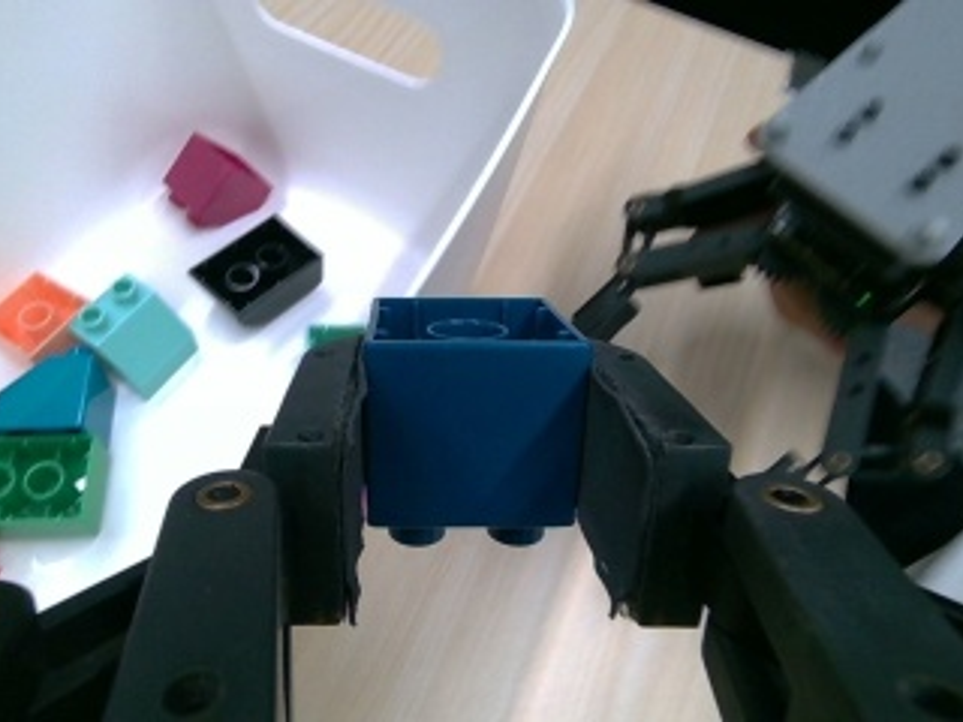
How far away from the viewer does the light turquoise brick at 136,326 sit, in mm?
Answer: about 253 millimeters
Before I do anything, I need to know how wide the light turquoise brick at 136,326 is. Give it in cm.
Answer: about 4.0 centimeters
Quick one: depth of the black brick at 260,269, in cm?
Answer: about 27.8 centimeters
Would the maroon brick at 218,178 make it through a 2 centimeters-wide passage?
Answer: no
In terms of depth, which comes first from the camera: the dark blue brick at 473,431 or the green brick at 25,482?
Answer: the dark blue brick
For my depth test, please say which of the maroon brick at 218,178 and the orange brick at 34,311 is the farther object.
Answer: the maroon brick
